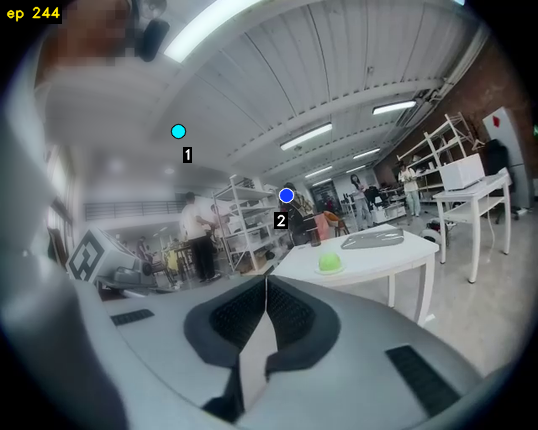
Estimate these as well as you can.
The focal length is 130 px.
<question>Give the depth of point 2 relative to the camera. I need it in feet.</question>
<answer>I'd estimate 6.1 feet.</answer>
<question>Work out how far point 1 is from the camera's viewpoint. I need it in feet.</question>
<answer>Roughly 5.6 feet from the viewpoint.</answer>
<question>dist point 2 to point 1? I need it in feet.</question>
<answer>approx 7.1 feet</answer>
